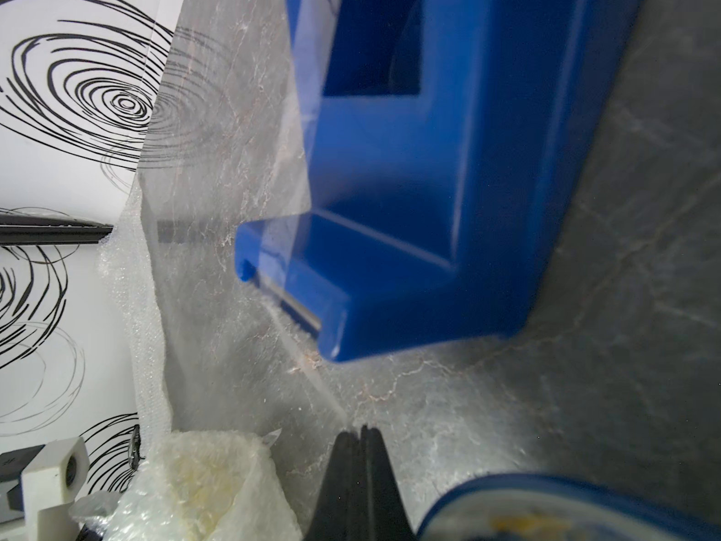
Quick check: how far is the surface at (551, 428) from the surface at (554, 263)?
1) 1.3cm 2) 4.4cm 3) 8.3cm 4) 2.4cm
2)
How far back from the lens is the surface at (573, 478)?
1) 8.6cm 2) 14.0cm 3) 37.7cm 4) 23.0cm
1)
What's the z-distance of the surface at (597, 467) from the camera?
1) 5.0cm 2) 8.1cm
2)
how far away is the surface at (551, 428) from the camera in this shot
1) 8.9cm 2) 3.1cm 3) 15.0cm 4) 5.2cm
1)
camera to the surface at (527, 436) distance pls
1) 18.6cm 2) 9.4cm
2)
